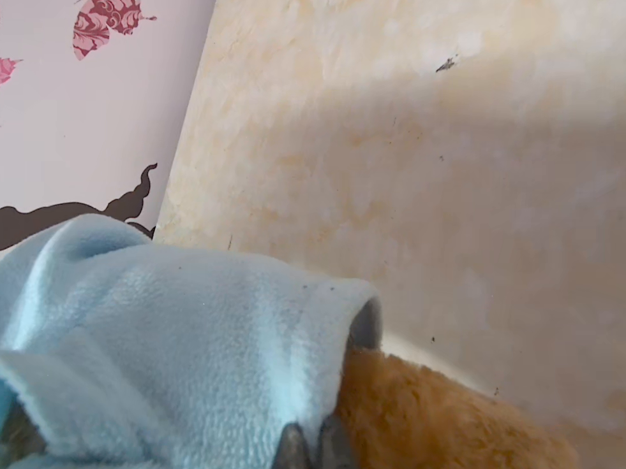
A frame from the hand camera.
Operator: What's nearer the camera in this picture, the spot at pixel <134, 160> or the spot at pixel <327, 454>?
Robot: the spot at pixel <327, 454>
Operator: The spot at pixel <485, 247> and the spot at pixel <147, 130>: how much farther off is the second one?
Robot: 20.1 in
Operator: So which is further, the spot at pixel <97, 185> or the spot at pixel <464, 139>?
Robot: the spot at pixel <97, 185>
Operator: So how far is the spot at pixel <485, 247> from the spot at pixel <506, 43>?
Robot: 4.3 in
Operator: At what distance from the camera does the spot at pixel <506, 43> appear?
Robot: 9.3 in
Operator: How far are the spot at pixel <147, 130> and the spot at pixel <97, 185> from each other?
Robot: 4.8 in
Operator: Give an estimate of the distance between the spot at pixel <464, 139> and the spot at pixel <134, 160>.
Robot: 25.0 in
